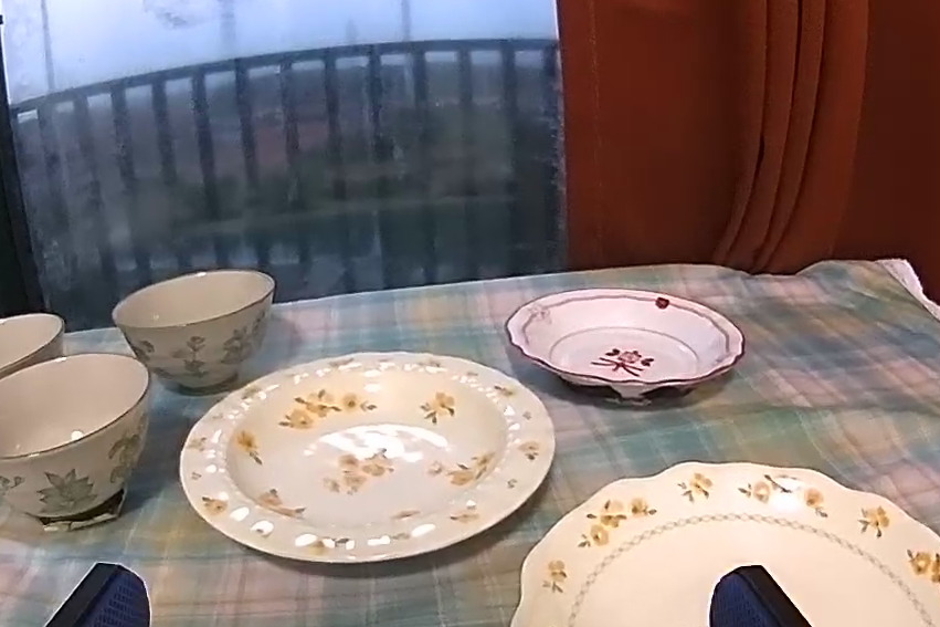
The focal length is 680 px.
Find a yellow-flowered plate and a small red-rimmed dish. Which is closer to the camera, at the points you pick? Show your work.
Yellow-flowered plate: at (367, 456), depth ≈ 39.2 cm
Small red-rimmed dish: at (624, 353), depth ≈ 49.8 cm
Comparison: 39.2 < 49.8
Answer: yellow-flowered plate
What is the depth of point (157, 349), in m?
0.441
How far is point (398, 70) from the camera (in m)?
0.706
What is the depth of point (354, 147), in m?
0.743
